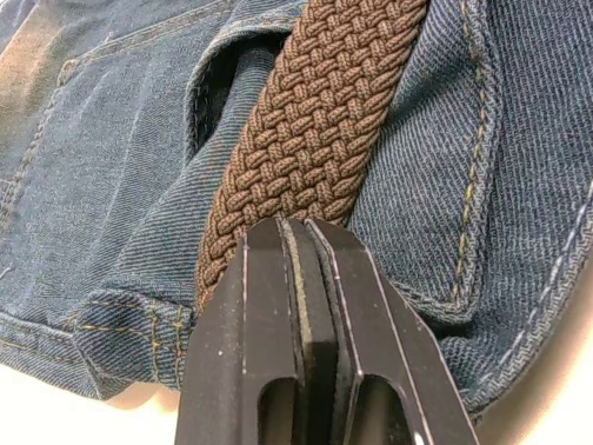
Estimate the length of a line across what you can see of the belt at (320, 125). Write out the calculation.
Actual size ≈ 2.6 cm
Edge pixels: (257, 100), (373, 147)
Size in pixels = √((373 − 257)² + (147 − 100)²) = 125 px
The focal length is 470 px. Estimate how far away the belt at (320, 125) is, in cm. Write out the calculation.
Depth = focal length × actual size / size in pixels = 470 × 2.6 / 125 = 9.8 cm
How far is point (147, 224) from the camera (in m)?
0.109
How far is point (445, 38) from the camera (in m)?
0.099
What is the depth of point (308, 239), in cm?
7.4
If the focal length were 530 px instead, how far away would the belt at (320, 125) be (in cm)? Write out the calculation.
Depth = focal length × actual size / size in pixels = 530 × 2.6 / 125 = 11.0 cm
